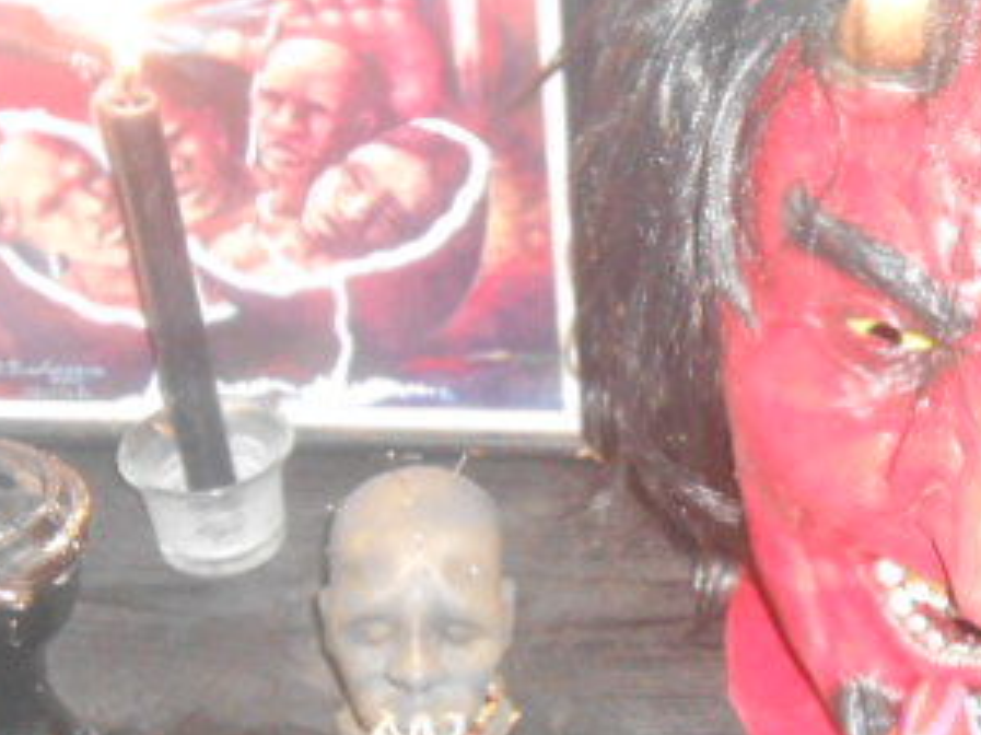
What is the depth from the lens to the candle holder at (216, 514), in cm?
91.7
